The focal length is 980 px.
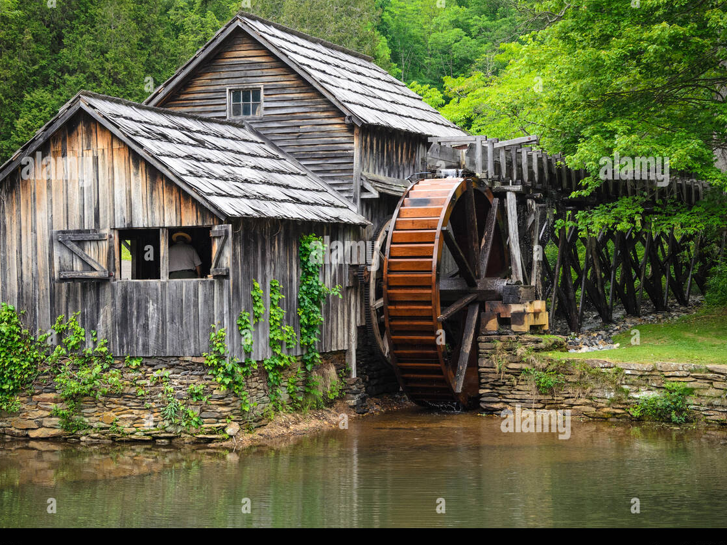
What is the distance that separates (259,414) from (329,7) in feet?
90.6

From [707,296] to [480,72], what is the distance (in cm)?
1310

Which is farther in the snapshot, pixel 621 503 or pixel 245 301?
pixel 245 301

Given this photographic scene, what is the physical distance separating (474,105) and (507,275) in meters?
13.8

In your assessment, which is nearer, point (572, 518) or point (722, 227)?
point (572, 518)

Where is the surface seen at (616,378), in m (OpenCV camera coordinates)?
(3.91, 1.65, 15.19)

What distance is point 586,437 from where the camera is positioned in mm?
13851

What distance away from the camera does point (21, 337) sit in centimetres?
1429

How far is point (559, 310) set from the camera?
73.1ft

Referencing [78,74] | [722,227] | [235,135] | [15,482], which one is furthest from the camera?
[78,74]

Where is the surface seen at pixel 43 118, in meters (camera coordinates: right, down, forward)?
(-10.69, -5.14, 32.55)

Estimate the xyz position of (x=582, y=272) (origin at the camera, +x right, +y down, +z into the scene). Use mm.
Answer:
(4691, 1, 21035)

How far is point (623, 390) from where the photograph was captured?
15116 millimetres

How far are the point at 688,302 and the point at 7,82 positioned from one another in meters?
23.1

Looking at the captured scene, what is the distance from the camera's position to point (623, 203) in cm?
1877

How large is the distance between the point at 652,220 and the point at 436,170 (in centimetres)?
437

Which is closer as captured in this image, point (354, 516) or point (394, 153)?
point (354, 516)

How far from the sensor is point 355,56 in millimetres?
21746

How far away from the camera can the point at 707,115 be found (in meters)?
17.2

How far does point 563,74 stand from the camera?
58.6 ft

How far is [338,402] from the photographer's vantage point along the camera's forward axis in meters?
16.3

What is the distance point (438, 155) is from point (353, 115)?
7.69ft

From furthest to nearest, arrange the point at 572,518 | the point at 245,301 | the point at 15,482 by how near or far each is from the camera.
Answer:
the point at 245,301
the point at 15,482
the point at 572,518
